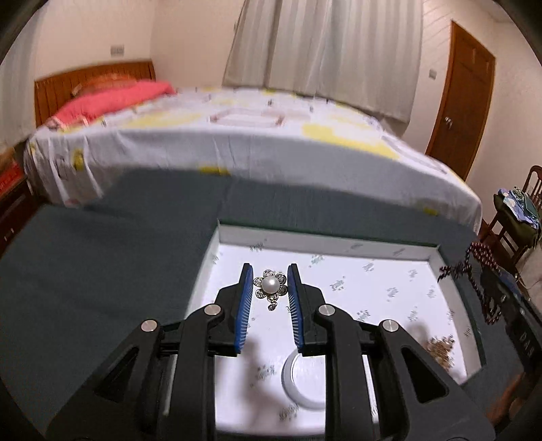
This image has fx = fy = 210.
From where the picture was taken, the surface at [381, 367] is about 2.0 inches away.
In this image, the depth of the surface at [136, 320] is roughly 6.2 inches.
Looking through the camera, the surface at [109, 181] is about 19.7 inches away.
